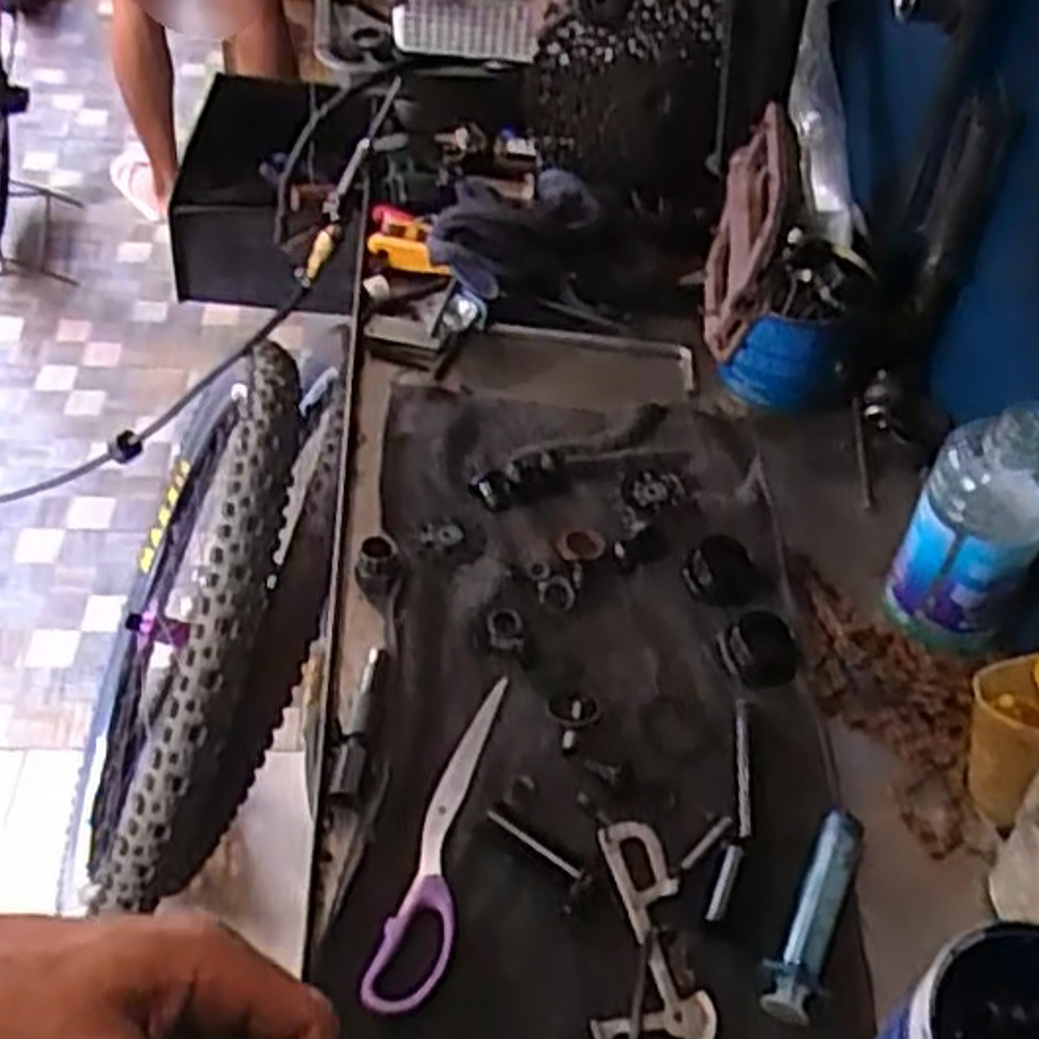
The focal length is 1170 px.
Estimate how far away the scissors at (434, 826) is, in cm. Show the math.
Edge pixels: (511, 680), (381, 1015)
Physical size parallel to the image plane ≈ 18.7 cm
Size in the image = sqrt((511 - 381)^2 + (1015 - 680)^2) = 359 px
Depth = focal length * physical size / size in the image = 1170 * 18.7 / 359 = 60.9 cm
